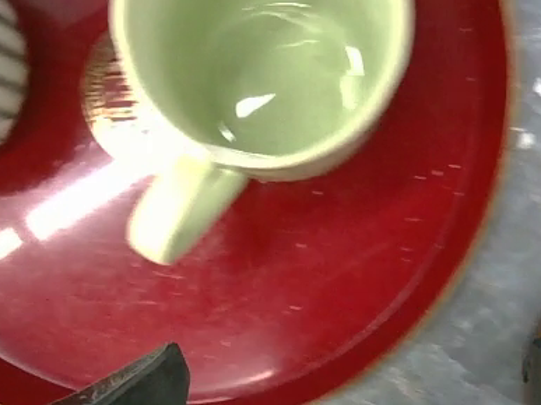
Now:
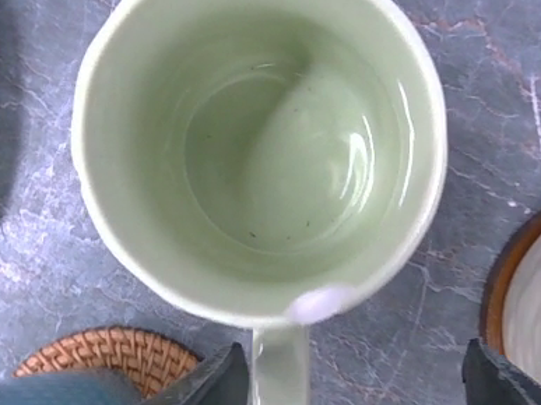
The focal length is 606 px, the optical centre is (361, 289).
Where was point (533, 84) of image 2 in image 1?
out of view
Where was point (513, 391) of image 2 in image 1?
on the gripper
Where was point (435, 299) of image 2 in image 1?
out of view
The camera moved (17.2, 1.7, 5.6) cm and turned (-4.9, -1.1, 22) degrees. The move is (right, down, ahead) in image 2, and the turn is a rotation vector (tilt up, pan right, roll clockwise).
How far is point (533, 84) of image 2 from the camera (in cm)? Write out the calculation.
In image 1: out of view, so can't triangulate
Depth by eye ≈ 23.8 cm
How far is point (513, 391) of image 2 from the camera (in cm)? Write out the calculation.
In image 1: it moves with the camera, so can't triangulate
Depth by eye ≈ 10.8 cm
